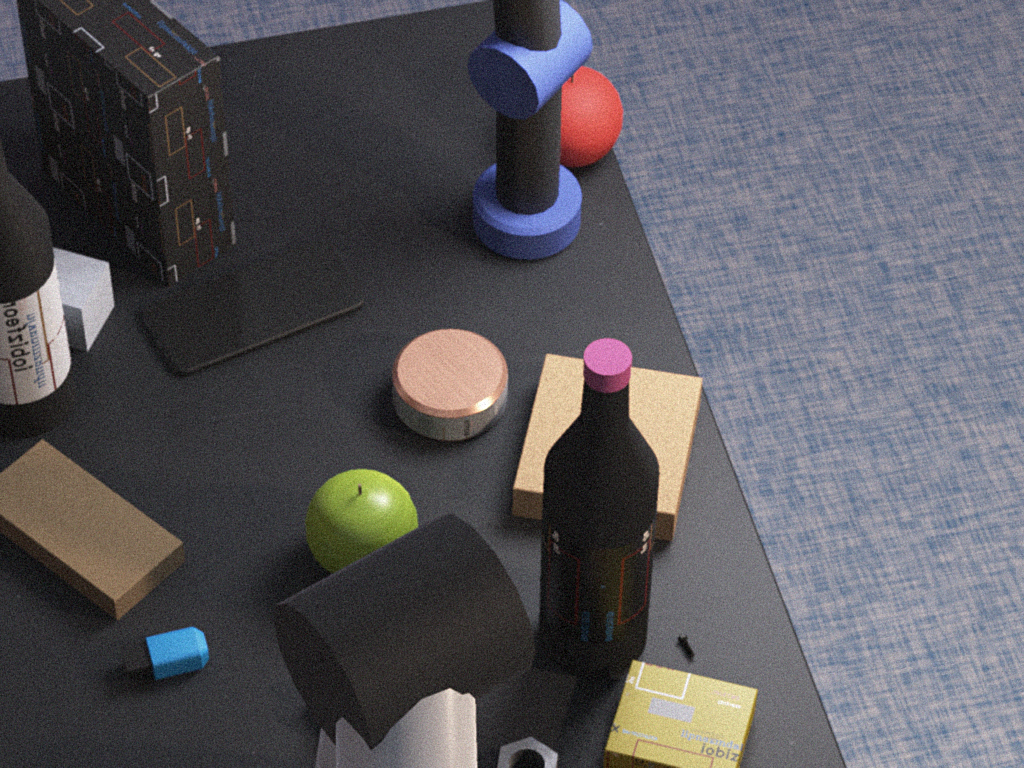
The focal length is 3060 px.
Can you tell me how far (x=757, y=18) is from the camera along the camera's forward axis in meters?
3.70

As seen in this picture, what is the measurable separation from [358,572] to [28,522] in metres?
0.65

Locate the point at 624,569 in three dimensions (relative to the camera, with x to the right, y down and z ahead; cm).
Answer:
(7.4, 12.3, 202.6)

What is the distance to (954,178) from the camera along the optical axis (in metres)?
3.53

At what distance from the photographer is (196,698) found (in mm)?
2104

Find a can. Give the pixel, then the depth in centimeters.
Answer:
(450,384), 224.0 centimeters

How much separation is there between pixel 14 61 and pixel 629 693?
5.905 ft

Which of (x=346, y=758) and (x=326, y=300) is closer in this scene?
(x=346, y=758)

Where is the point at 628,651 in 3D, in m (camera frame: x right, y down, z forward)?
(0.080, 0.184, 2.107)

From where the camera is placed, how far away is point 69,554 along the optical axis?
2152mm

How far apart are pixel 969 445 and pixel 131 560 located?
1365 mm

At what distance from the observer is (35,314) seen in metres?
2.15

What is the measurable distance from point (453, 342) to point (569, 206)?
0.16 meters

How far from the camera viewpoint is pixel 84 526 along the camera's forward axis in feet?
7.11

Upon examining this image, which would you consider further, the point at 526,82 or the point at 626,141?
the point at 626,141

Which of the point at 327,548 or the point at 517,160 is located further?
the point at 517,160

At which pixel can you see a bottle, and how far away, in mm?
(598, 527), 1984 mm

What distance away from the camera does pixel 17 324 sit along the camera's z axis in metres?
2.15

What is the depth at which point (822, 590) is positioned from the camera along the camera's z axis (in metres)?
3.16
